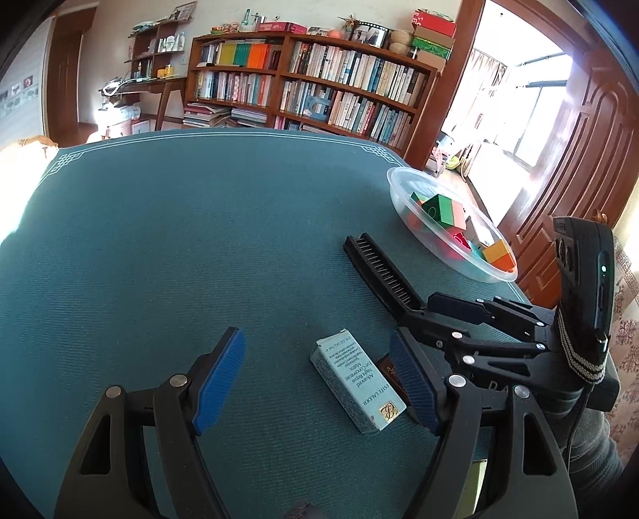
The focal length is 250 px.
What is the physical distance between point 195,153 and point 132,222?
0.583ft

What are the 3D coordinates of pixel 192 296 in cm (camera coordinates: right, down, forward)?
(-8.8, 2.2, 16.0)

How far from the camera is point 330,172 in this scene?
0.350 m

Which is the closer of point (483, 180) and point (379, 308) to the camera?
point (379, 308)

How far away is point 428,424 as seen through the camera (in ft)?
0.205

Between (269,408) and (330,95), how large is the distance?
1.443 meters

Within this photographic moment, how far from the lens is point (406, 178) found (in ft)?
1.069

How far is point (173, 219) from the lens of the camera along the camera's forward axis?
8.17 inches

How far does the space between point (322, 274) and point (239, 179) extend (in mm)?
169

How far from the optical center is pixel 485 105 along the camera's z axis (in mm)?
2897

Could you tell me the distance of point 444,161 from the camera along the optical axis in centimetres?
271.6

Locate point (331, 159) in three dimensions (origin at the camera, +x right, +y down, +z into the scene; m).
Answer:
(0.028, -0.182, 0.391)

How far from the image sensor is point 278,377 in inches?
5.44

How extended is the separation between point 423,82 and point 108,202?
134.8 centimetres

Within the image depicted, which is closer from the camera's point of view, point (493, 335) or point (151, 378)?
point (151, 378)

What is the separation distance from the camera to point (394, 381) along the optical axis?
0.137 m
